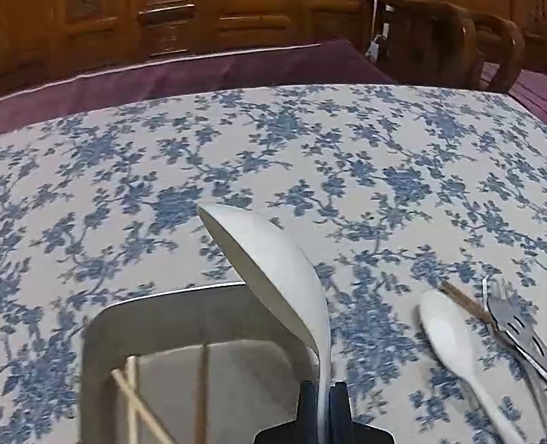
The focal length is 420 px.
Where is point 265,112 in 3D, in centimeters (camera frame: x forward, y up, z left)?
(53.7, 14.6, 1.3)

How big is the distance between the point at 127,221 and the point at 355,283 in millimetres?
211

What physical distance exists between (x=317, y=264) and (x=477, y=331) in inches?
5.29

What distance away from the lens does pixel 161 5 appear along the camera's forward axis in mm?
1054

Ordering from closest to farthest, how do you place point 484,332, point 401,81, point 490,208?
1. point 484,332
2. point 490,208
3. point 401,81

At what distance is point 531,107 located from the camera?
2.841 ft

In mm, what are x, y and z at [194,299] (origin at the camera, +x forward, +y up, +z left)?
(235, -44, 46)

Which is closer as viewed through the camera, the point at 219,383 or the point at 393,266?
the point at 219,383

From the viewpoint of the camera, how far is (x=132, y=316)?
9.07 inches

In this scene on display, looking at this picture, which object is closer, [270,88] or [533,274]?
[533,274]

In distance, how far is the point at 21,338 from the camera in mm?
267

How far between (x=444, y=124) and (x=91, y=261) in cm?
47.5

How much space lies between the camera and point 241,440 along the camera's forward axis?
21.2 cm

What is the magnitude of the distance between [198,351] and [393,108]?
452 mm

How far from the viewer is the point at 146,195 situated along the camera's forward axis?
1.301 feet

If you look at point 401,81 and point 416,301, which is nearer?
point 416,301

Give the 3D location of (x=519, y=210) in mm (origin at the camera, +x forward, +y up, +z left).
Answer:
(391, 21, -263)

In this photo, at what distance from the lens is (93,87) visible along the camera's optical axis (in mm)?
957

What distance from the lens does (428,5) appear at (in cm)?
77.6

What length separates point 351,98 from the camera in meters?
0.584

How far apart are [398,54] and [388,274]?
2.692 ft

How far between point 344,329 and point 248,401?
0.085m

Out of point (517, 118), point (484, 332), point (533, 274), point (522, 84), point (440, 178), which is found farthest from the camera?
point (522, 84)
